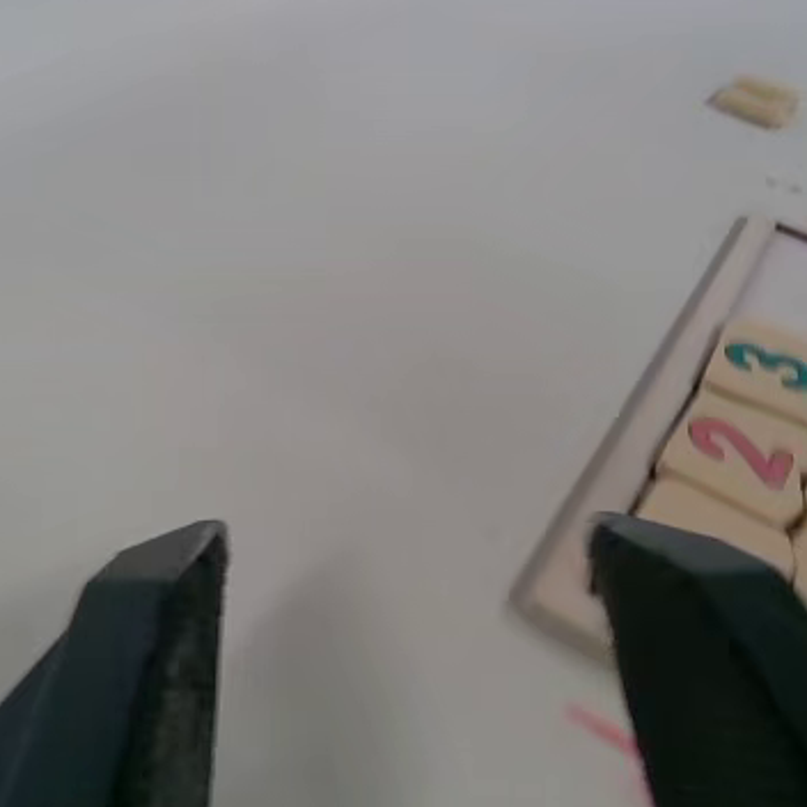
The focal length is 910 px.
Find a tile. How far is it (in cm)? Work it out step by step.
Pixel: (679, 505)
Endpoints: (648, 493), (791, 553)
Size in the image = √((791 - 648)² + (553 - 493)²) = 155 px
True size ≈ 2.8 cm
Depth = focal length · true size / size in the image = 910 · 2.8 / 155 = 16.4 cm
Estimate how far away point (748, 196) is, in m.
0.300
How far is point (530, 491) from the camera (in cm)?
17.7
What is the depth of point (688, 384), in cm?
20.9
